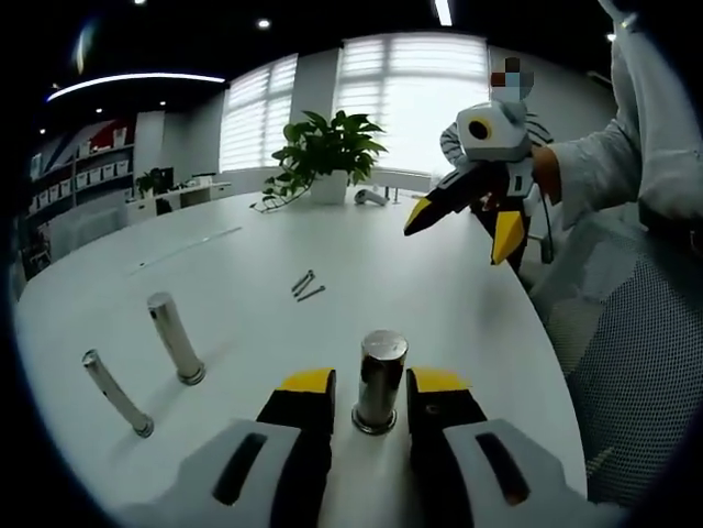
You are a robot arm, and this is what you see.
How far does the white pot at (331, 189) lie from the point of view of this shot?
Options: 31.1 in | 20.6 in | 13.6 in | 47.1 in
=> 31.1 in
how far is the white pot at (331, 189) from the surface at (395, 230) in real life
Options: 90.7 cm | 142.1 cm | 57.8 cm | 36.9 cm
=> 36.9 cm
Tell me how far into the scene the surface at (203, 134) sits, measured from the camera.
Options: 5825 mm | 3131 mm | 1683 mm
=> 3131 mm
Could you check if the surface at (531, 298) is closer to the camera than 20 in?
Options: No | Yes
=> Yes
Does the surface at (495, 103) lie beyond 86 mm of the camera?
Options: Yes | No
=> Yes
